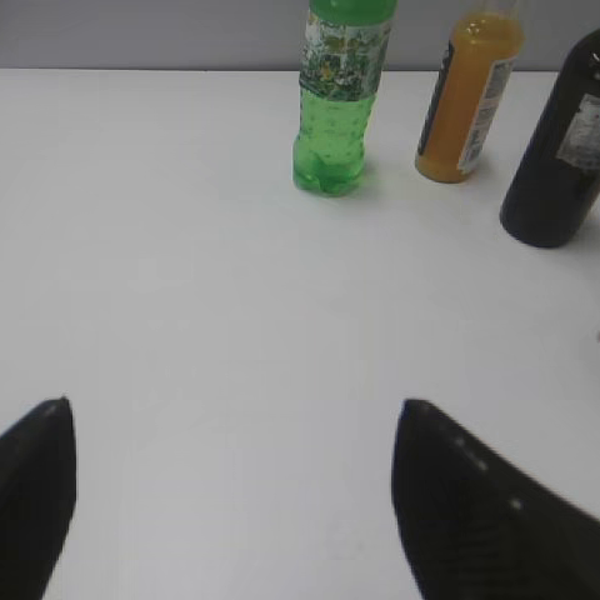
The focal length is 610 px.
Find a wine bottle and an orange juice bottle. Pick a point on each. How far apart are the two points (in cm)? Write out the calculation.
Wine bottle: pixel (570, 159), depth ≈ 39.3 cm
Orange juice bottle: pixel (486, 40), depth ≈ 41.8 cm
Offset in the image plane ≈ 9.5 cm
Depth offset = 41.8 - 39.3 = 2.5 cm
Distance = √(offset in the image plane² + depth offset²) = √(9.5² + 2.5²) = 9.8 cm
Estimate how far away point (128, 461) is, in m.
0.330
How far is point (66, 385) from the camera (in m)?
0.362
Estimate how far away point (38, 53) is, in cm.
60.3
